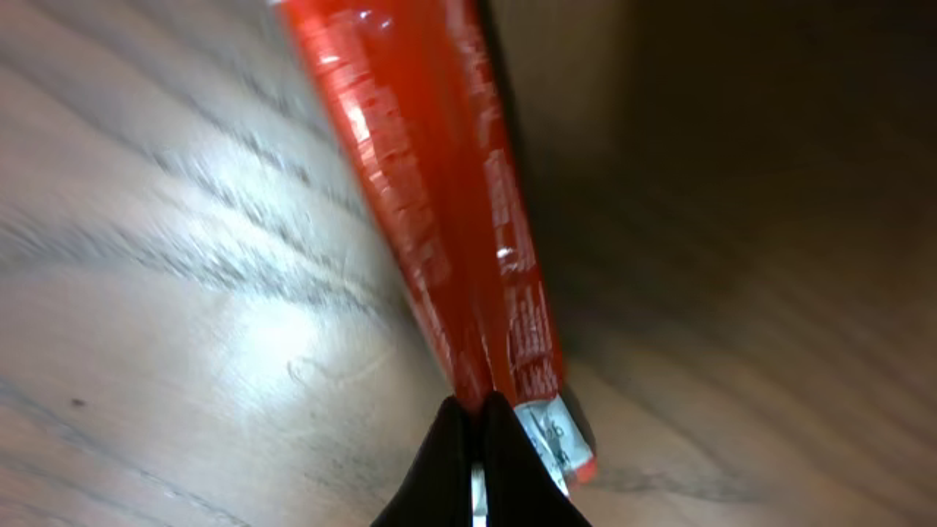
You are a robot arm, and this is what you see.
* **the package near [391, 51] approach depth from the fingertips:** 1.0 cm
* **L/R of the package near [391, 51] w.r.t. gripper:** Left
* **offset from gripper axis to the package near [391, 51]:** Left 1.1 cm and up 7.0 cm
